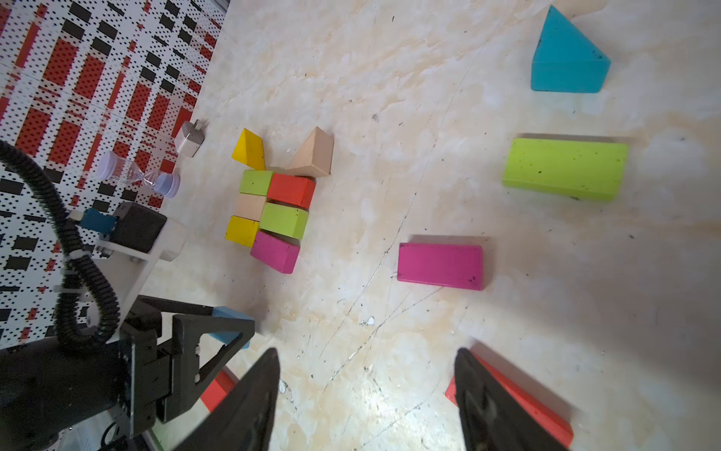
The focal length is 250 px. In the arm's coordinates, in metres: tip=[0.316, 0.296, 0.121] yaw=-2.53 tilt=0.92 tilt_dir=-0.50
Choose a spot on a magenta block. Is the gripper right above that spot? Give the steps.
Magenta block: at (447, 265)
Going straight down, the gripper lands at: (439, 341)
Gap right in the image ≈ 0.014 m
Gap up in the image ≈ 0.048 m
Image right, in the arm's axes = (cos(yaw), sin(yaw)) = (cos(-2.53), sin(-2.53)) = (-0.819, -0.574)
Image up, in the arm's axes = (-sin(yaw), cos(yaw)) = (0.574, -0.819)
Move = gap right × image right + gap up × image up = 0.014 × (-0.819, -0.574) + 0.048 × (0.574, -0.819) = (0.016, -0.047) m
New position = tip + move = (0.316, 0.296) + (0.016, -0.047) = (0.332, 0.249) m
Length of the move = √(0.016² + (-0.047)²) = 0.050 m
Lined up (within 0.02 m)? 0.050 ≥ 0.02, so no
